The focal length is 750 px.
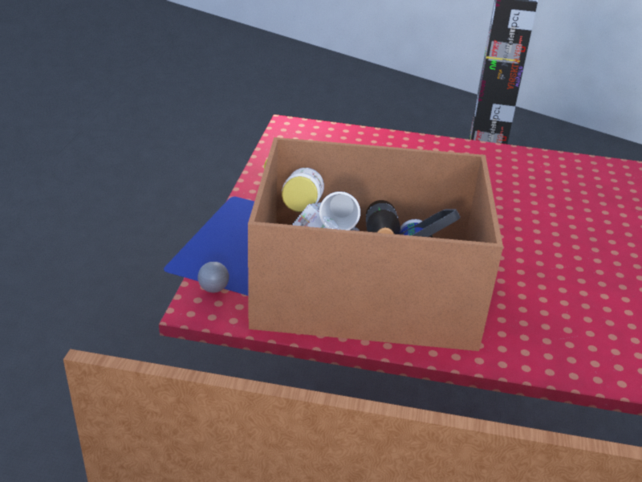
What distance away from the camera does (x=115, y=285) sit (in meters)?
2.35

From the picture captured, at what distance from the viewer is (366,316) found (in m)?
1.27

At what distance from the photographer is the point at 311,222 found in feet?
4.26

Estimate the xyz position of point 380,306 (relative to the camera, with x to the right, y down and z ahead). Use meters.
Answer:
(0.100, 0.109, 1.259)

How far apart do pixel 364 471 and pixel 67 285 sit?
62.59 inches

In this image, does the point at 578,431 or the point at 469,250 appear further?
the point at 578,431

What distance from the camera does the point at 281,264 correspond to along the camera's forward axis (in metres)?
1.23

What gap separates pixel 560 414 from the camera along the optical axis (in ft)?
6.56

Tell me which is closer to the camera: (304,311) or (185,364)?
(304,311)

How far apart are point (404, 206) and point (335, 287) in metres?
0.31

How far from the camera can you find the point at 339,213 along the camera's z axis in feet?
4.48

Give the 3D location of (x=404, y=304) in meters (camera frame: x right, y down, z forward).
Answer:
(0.139, 0.105, 1.252)

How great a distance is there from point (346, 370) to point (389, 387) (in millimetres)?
130

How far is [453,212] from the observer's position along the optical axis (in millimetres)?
1312

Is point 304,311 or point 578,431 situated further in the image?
point 578,431

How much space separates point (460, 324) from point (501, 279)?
24.4 cm

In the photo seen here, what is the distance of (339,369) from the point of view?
2.09 m
